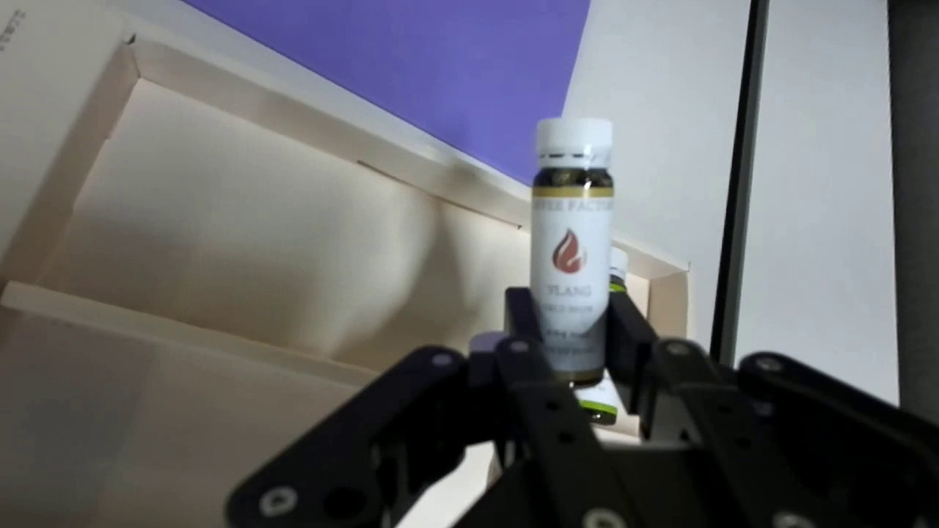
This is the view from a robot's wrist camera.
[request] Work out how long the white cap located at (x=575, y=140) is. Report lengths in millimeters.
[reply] 21 mm.
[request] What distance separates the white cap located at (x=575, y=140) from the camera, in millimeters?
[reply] 148 mm.
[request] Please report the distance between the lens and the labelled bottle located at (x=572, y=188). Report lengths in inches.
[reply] 5.8 in.
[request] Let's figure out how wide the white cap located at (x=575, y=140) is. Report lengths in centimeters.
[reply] 1.3 cm.
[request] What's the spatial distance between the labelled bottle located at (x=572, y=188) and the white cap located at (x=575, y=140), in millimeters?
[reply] 13 mm.
